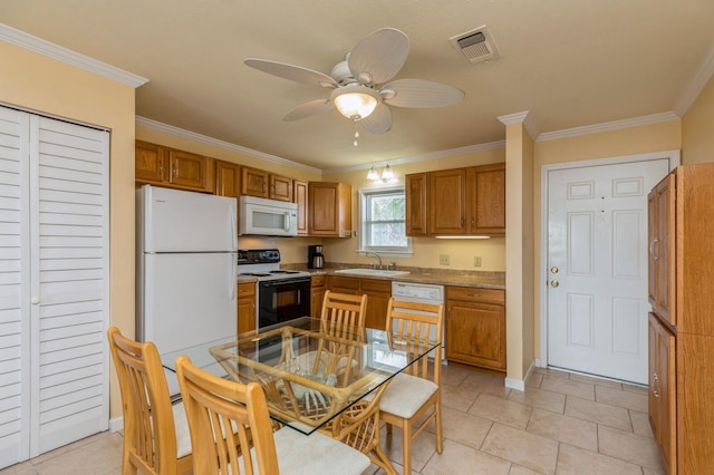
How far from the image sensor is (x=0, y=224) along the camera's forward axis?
1.88 meters

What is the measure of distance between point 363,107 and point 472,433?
221 centimetres

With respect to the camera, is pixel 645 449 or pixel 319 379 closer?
pixel 319 379

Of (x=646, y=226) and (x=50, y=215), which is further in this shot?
(x=646, y=226)

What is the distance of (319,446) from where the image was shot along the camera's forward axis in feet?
4.49

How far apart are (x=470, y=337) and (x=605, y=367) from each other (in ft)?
4.22

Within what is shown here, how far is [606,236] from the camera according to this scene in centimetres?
324

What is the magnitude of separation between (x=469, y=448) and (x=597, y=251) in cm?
232

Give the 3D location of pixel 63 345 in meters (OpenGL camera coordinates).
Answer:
(-1.82, -0.67, -2.10)

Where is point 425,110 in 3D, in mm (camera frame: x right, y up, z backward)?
(585, 1080, -2891)

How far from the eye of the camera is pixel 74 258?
7.02 ft

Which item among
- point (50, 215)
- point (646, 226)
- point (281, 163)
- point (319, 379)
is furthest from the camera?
point (281, 163)

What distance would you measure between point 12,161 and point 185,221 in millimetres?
1043

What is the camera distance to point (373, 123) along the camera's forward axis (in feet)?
7.20

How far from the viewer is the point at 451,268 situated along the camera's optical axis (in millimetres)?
4133

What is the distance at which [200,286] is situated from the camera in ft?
9.23

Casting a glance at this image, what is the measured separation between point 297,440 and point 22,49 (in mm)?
2566

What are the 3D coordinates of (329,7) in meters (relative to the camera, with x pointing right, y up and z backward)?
(-0.13, 1.10, -1.62)

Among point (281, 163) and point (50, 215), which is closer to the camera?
point (50, 215)

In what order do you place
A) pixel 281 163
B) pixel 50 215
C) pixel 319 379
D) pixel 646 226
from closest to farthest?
pixel 319 379 < pixel 50 215 < pixel 646 226 < pixel 281 163

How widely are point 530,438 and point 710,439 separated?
957 mm

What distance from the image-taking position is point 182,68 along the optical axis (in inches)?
87.4

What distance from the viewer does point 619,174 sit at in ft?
10.4
